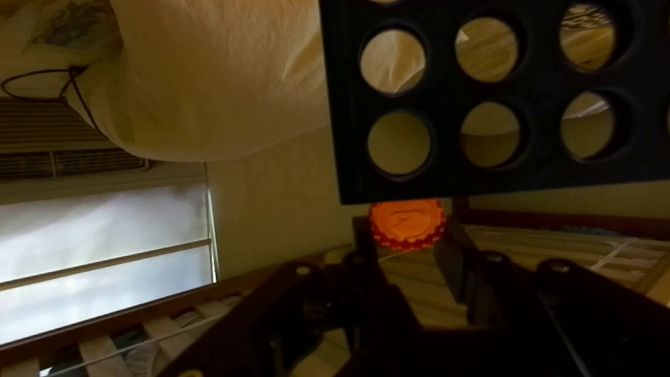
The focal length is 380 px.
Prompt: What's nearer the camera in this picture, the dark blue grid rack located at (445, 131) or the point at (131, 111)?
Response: the dark blue grid rack located at (445, 131)

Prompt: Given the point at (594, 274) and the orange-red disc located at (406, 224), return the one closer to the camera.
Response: the point at (594, 274)

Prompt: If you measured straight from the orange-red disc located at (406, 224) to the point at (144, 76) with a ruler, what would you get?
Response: approximately 382 mm

